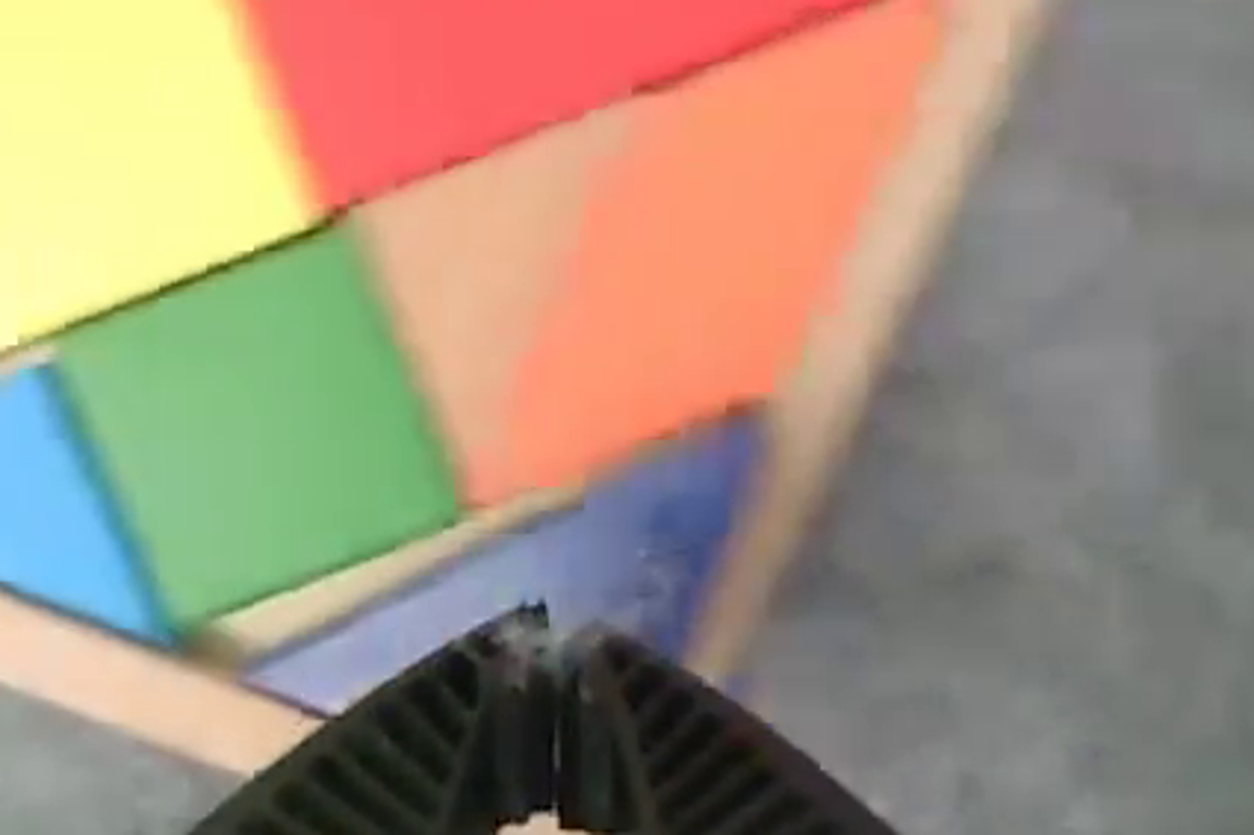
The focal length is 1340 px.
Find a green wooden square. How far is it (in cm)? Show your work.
Pixel: (249, 408)
Edges: (111, 487), (407, 368)
Size in the image = sqrt((407 - 111)**2 + (487 - 368)**2) = 319 px
Physical size ~ 3.5 cm
Distance = focal length * physical size / size in the image = 1340 * 3.5 / 319 = 14.7 cm
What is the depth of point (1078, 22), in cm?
15.6
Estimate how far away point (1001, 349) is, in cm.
16.1
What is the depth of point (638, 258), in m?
0.147
